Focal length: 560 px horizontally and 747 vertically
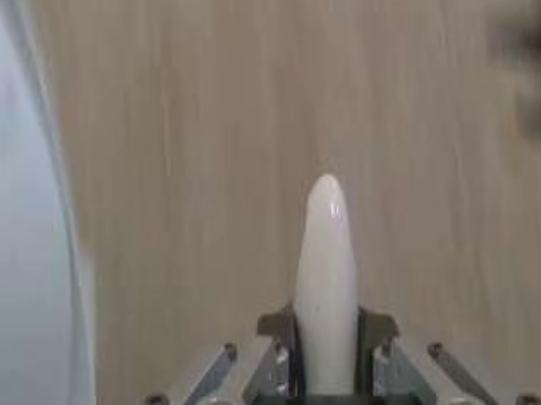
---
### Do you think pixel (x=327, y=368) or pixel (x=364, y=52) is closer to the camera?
Pixel (x=327, y=368)

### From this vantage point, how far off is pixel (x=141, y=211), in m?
About 0.523 m

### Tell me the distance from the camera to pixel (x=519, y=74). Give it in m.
About 0.425 m

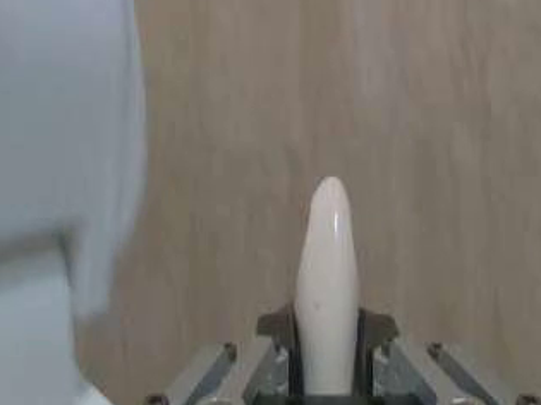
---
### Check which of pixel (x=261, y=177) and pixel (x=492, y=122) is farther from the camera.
Pixel (x=261, y=177)

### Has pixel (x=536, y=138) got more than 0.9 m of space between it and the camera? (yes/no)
No

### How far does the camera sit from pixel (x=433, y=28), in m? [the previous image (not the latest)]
About 0.451 m

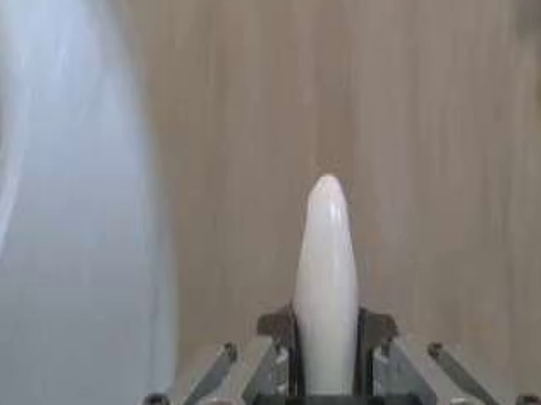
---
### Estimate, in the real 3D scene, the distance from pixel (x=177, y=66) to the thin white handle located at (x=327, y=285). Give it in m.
About 0.424 m

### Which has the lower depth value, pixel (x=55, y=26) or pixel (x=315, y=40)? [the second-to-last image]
Pixel (x=55, y=26)

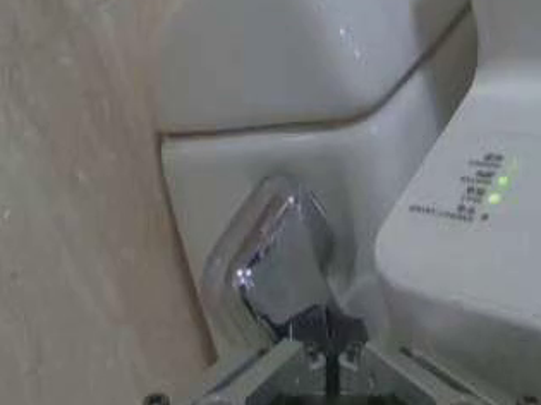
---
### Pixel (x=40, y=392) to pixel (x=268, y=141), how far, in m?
About 0.165 m

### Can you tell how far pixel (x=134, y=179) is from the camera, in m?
About 0.356 m

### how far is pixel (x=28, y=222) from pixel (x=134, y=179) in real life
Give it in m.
About 0.066 m

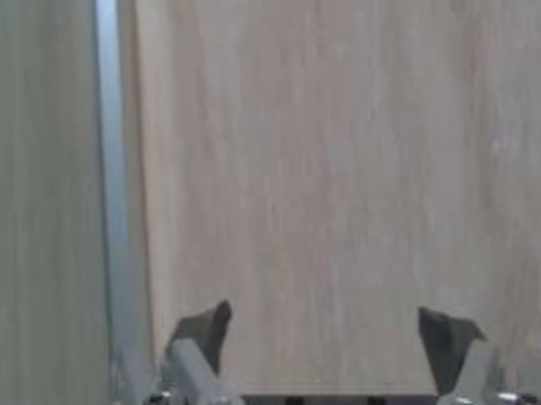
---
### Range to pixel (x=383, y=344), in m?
About 0.415 m

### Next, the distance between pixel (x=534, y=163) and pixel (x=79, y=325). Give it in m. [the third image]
About 0.364 m

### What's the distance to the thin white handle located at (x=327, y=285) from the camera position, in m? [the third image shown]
About 0.180 m

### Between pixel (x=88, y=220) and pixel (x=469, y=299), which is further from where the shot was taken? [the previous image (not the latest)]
Pixel (x=88, y=220)

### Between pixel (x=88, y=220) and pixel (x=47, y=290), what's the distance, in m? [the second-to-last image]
About 0.037 m

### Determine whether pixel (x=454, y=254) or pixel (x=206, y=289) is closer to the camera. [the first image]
Pixel (x=454, y=254)

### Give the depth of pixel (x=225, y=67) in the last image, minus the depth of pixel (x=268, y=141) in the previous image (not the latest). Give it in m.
0.183 m

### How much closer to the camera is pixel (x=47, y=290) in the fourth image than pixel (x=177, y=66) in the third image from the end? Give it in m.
0.251 m

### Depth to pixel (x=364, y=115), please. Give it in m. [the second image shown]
About 0.483 m

